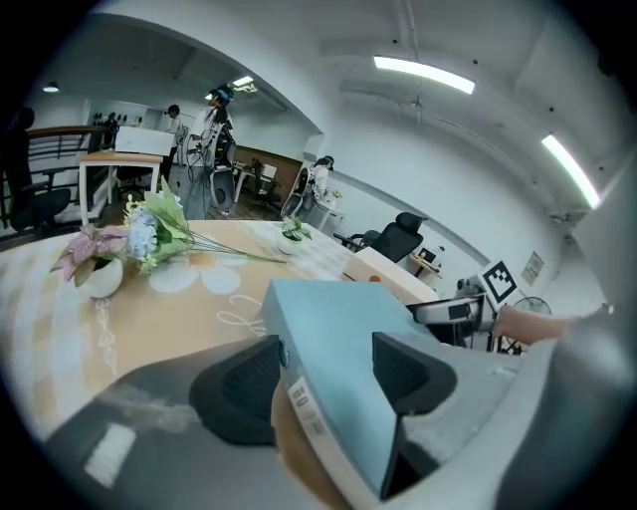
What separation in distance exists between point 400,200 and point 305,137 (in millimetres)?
2603

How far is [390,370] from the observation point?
7.0 cm

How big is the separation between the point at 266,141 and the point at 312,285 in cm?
489.7

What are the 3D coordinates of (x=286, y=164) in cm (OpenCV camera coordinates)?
(-91.6, -233.7, 327.2)

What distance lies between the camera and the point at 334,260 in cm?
47.8

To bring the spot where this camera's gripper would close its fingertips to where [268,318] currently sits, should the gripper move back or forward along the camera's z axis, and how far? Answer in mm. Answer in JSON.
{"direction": "forward", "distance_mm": 55}

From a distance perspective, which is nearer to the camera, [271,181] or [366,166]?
[366,166]

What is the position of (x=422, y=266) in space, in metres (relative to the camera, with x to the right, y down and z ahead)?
(1.586, 0.100, 2.169)

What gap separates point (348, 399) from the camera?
0.087 meters

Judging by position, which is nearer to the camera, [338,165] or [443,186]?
[443,186]

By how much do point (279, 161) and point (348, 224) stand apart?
8.016ft

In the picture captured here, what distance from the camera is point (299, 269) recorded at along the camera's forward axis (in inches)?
13.23

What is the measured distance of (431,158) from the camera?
200.0 cm

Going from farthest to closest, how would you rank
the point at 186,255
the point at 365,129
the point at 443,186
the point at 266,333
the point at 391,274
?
the point at 365,129 → the point at 443,186 → the point at 391,274 → the point at 186,255 → the point at 266,333

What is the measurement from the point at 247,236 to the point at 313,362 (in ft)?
1.105

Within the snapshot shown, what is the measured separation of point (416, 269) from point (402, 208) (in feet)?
3.720

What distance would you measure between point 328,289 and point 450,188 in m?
3.057

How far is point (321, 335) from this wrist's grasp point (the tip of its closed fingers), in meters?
0.032

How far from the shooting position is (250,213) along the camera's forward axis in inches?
107.11

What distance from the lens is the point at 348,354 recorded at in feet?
0.417

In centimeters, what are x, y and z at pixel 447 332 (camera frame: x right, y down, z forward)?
(21.1, 12.3, 19.9)

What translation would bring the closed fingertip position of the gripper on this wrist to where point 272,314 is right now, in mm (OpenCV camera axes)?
(-65, 7, 48)

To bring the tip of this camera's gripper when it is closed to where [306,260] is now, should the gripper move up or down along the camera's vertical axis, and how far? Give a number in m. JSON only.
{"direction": "up", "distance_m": 0.053}

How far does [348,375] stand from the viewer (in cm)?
10.7

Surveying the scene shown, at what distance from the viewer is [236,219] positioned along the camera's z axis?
222.9 cm

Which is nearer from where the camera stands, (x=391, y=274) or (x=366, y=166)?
(x=391, y=274)

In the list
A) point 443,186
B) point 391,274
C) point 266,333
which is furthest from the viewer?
point 443,186
